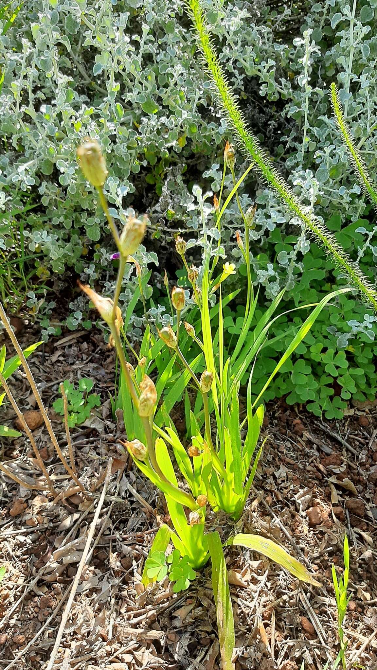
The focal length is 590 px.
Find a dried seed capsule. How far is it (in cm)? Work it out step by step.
Location: (104, 307)
Endpoints: (80, 281), (121, 326)
Size in pixels = sqrt((121 - 80)^2 + (326 - 281)^2) = 61 px
True size: about 3.3 cm
Depth = focal length * true size / size in pixels = 590 * 3.3 / 61 = 31.9 cm
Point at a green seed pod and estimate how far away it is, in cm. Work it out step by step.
Location: (92, 163)
Endpoints: (86, 141), (99, 186)
Size in pixels = sqrt((99 - 86)^2 + (186 - 141)^2) = 47 px
True size: about 2.3 cm
Depth = focal length * true size / size in pixels = 590 * 2.3 / 47 = 28.9 cm
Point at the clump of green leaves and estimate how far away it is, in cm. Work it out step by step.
Location: (170, 568)
Endpoints: (146, 559), (195, 578)
Size in pixels = sqrt((195 - 146)^2 + (578 - 559)^2) = 53 px
True size: about 4.4 cm
Depth = focal length * true size / size in pixels = 590 * 4.4 / 53 = 49.0 cm
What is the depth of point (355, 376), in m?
0.712
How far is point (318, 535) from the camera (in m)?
0.584
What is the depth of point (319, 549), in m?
0.570
